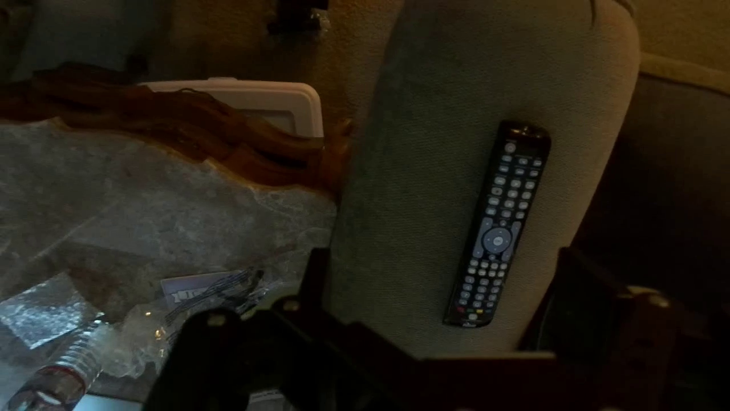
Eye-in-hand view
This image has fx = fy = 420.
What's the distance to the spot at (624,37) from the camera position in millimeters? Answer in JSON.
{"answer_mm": 383}

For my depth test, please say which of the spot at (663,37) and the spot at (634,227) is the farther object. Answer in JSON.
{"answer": "spot at (663,37)"}

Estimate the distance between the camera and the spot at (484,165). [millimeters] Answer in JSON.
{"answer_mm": 388}

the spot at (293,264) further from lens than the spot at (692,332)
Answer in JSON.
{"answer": true}

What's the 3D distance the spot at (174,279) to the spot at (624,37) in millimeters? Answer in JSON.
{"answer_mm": 600}

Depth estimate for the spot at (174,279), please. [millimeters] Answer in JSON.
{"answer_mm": 585}

